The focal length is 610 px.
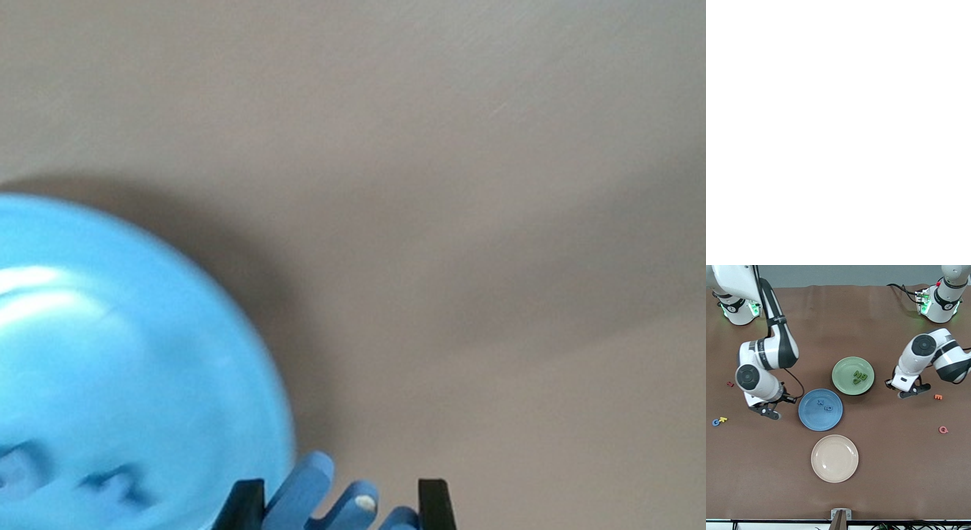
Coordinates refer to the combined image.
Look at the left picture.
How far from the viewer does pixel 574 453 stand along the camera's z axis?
259 mm

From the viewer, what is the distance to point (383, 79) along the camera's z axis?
0.730ft

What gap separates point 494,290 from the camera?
0.791ft

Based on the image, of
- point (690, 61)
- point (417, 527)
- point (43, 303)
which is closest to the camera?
point (417, 527)

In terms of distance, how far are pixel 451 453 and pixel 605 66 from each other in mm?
167

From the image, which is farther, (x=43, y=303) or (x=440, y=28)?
(x=43, y=303)

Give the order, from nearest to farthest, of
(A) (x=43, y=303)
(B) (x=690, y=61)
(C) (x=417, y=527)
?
(C) (x=417, y=527)
(B) (x=690, y=61)
(A) (x=43, y=303)

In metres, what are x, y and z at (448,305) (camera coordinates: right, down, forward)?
(0.039, 0.017, 0.244)

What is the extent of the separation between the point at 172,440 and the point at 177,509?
0.114 ft

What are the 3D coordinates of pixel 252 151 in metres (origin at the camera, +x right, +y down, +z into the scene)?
(-0.037, -0.042, 0.231)

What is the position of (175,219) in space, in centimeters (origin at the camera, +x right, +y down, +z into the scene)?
(-6.9, -1.7, 24.0)

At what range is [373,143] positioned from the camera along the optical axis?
0.229m

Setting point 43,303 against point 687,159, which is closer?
point 687,159

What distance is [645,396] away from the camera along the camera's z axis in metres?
0.251

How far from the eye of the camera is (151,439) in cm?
26.0

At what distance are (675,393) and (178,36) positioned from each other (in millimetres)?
243

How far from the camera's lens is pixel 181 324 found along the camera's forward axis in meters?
0.244

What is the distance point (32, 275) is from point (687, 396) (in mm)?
273

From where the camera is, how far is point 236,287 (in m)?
0.246

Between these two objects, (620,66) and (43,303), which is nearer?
(620,66)

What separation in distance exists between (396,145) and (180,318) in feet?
0.355

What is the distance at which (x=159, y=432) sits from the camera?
0.259 m

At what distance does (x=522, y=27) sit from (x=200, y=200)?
13.4 cm
